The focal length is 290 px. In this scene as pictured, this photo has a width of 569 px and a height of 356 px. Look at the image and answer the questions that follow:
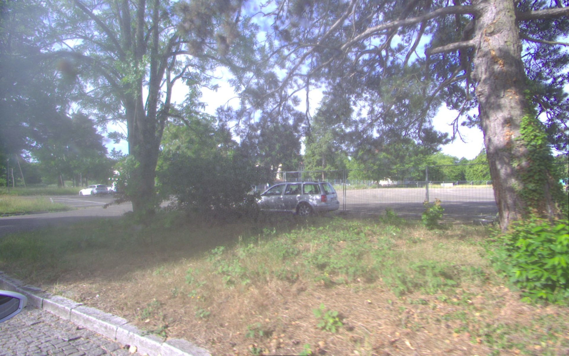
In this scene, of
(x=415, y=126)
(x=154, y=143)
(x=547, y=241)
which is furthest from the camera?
(x=415, y=126)

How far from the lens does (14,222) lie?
1132 cm

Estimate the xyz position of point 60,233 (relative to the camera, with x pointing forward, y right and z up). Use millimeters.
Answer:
(7350, -5677, -1206)

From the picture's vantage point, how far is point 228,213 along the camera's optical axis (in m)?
9.48

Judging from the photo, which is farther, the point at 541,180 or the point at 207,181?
the point at 207,181

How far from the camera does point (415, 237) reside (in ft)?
21.5

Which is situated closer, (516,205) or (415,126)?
(516,205)

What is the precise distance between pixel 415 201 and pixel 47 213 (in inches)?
899

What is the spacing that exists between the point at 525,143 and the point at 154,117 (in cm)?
907

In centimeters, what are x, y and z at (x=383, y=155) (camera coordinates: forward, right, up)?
(1175, 400, 111)

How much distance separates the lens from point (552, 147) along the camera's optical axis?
4.54m

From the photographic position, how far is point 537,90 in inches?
196

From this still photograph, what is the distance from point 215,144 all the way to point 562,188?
11485 millimetres

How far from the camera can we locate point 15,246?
5.94 m

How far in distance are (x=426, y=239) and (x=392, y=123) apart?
6.95 meters

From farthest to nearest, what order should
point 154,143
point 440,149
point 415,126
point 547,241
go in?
point 440,149 → point 415,126 → point 154,143 → point 547,241

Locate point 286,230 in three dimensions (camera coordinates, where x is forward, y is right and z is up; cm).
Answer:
(774, 3, -120)

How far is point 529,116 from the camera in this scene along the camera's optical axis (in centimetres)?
465

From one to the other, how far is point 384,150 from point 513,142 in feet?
26.2

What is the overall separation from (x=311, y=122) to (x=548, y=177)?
612 cm

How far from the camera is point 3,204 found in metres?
16.0

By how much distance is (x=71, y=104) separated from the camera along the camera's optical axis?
6.25 metres

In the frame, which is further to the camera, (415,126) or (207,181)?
(415,126)
